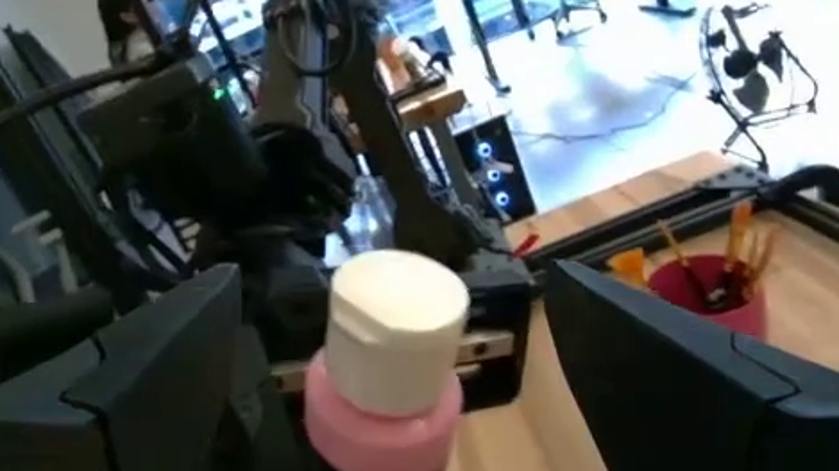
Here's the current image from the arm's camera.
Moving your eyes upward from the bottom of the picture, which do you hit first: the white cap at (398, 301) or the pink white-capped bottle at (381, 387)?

the pink white-capped bottle

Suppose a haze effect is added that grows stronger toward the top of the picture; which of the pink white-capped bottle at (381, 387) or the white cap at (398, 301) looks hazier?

the white cap

